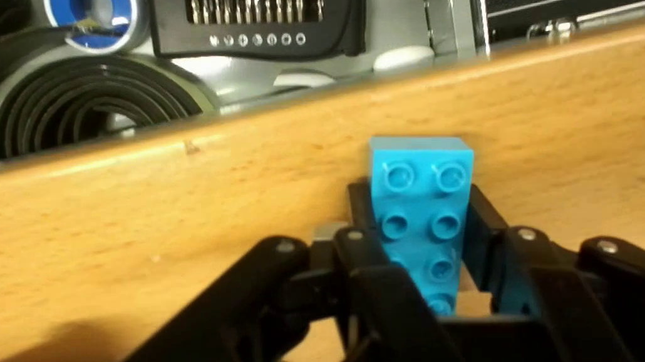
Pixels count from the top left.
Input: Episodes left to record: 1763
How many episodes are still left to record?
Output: There are 1763 episodes left to record.
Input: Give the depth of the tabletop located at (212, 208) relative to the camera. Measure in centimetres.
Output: 19.2 cm
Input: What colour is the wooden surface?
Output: The wooden surface is a light yellowish-orange brown.
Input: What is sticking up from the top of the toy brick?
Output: The brick has rows of round studs arranged in two columns.
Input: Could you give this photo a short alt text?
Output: Robot gripper around a toy brick
